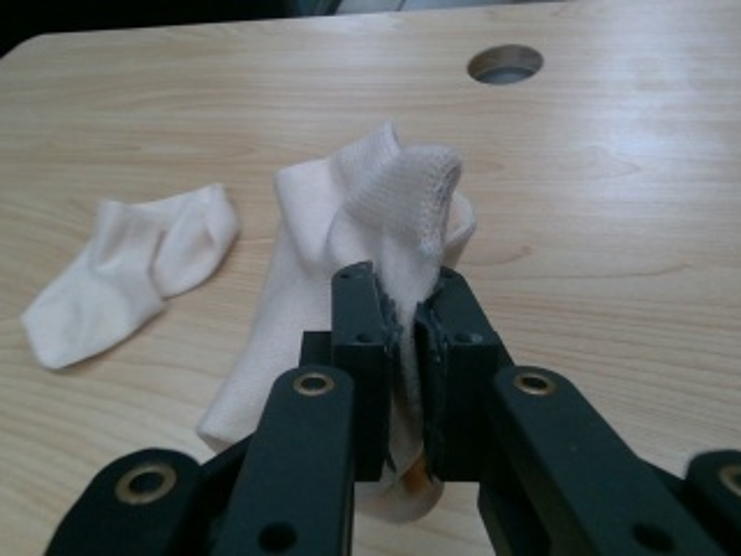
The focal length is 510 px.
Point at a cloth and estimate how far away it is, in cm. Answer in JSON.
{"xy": [153, 251], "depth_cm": 29.3}
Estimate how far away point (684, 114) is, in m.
0.273
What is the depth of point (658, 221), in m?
0.233
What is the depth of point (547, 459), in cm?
5.5
